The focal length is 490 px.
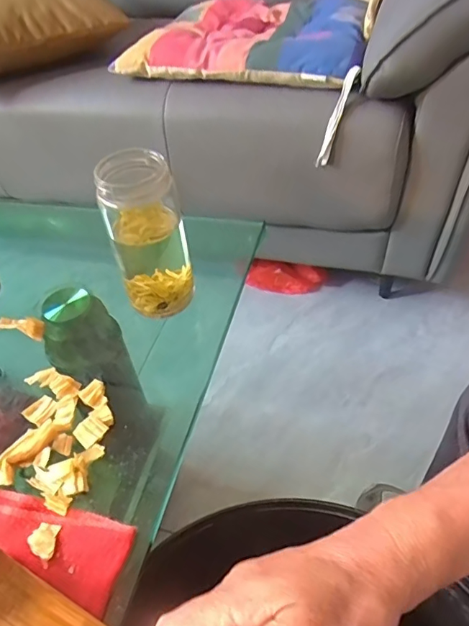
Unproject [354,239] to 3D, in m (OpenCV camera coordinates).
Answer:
(0.230, -0.140, 0.958)

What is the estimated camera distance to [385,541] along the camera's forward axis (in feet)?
0.817

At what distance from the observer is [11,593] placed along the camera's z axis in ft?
1.023

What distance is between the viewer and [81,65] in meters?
0.908

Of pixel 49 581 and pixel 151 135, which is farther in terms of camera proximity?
pixel 151 135

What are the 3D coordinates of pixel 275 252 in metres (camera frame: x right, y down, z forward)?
(0.084, -0.123, 1.032)

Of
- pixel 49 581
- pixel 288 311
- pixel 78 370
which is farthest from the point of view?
pixel 288 311

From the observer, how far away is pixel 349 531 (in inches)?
10.36

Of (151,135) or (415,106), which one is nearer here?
(415,106)

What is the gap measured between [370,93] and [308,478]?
613 mm

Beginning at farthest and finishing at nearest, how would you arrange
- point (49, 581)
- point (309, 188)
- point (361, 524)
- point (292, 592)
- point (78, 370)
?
point (309, 188) > point (78, 370) > point (49, 581) > point (361, 524) > point (292, 592)

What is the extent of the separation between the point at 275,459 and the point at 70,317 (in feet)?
1.525

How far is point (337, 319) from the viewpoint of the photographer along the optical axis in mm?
1056

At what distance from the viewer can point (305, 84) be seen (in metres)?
0.774

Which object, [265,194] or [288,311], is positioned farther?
[288,311]

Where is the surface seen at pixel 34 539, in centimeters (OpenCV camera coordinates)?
(-14.4, 16.3, 34.6)

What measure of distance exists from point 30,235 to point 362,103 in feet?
2.583

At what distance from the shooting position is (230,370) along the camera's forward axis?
0.979 m

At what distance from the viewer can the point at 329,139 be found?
800mm

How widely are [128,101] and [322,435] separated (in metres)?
0.689

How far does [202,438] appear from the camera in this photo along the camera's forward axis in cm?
86.5

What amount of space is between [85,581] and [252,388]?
64.4 centimetres

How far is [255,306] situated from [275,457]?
35.9 centimetres
